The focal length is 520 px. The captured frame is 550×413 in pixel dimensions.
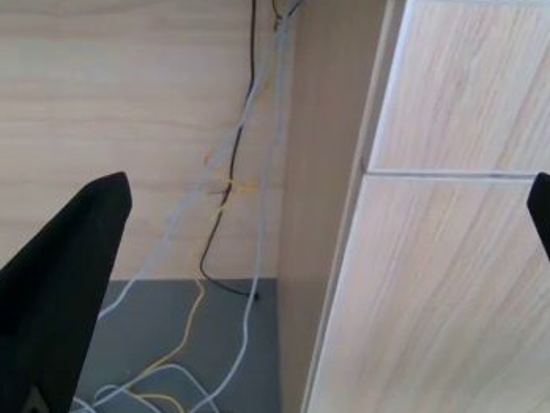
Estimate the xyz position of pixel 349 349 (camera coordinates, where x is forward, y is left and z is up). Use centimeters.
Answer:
(53.2, -7.8, -14.8)

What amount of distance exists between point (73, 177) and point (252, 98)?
15.17 inches

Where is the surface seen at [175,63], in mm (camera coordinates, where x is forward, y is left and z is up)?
(842, 153, 221)

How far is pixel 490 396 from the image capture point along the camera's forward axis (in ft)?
2.064

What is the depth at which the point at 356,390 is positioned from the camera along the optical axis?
1.986 ft

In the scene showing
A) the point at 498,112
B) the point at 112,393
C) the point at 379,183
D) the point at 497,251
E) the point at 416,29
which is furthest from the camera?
the point at 112,393

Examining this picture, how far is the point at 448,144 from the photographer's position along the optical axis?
1.098ft

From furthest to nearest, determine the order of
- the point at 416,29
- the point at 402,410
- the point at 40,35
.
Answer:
the point at 40,35 > the point at 402,410 > the point at 416,29

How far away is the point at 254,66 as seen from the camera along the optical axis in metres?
0.839

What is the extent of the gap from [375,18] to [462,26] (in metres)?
0.053

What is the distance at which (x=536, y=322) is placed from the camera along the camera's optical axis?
50.4cm

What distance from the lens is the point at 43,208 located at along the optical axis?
106.5 centimetres

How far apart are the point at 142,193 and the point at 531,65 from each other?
2.789 ft

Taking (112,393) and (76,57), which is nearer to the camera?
(76,57)

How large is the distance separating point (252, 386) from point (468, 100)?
35.20 inches

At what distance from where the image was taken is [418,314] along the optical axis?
1.602 feet

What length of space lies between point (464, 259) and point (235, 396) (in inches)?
29.95

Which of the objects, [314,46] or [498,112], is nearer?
[498,112]

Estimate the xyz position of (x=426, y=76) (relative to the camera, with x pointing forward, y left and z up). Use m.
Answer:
(0.298, -0.087, 0.073)

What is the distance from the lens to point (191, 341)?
113.6 cm

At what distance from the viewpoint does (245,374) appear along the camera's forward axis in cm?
109.0

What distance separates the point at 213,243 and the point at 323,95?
694mm

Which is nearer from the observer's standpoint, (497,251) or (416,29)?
(416,29)
